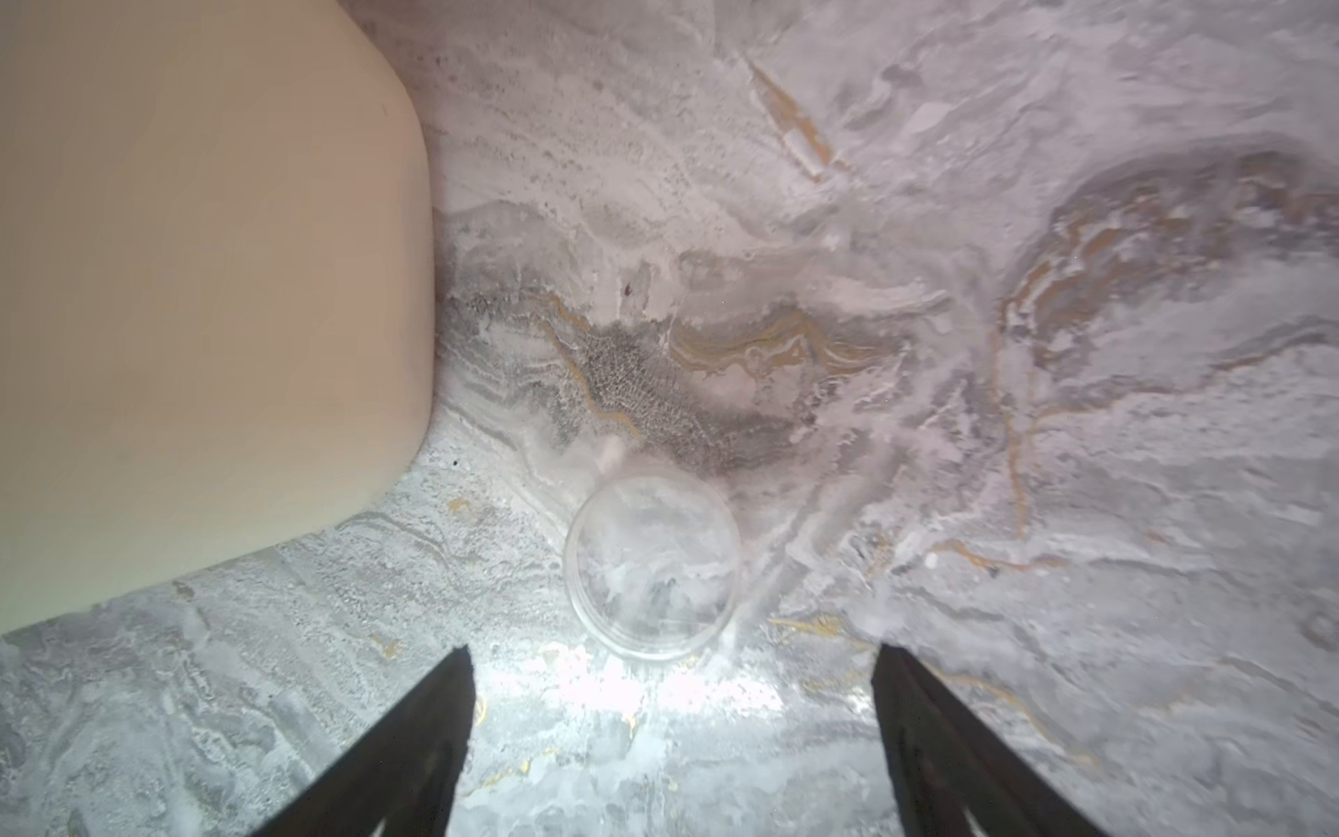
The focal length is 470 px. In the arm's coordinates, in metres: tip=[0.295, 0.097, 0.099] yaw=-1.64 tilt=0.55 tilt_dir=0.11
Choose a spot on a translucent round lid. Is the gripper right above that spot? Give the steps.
Translucent round lid: at (655, 566)
Spot straight below the gripper: (697, 571)
Offset right in the picture ≈ -0.016 m
Offset up in the picture ≈ 0.001 m
Picture right, in the arm's axes = (cos(yaw), sin(yaw)) = (cos(-1.64), sin(-1.64)) = (-0.069, -0.998)
Picture up, in the arm's axes = (-sin(yaw), cos(yaw)) = (0.998, -0.069)
Move = offset right * picture right + offset up * picture up = -0.016 * (-0.069, -0.998) + 0.001 * (0.998, -0.069) = (0.002, 0.016) m
Goal = tip + move = (0.295, 0.097) + (0.002, 0.016) = (0.297, 0.113) m
Distance to move = sqrt(0.002^2 + 0.016^2) = 0.016 m
Lined up (within 0.02 m)? 0.016 < 0.02, so yes
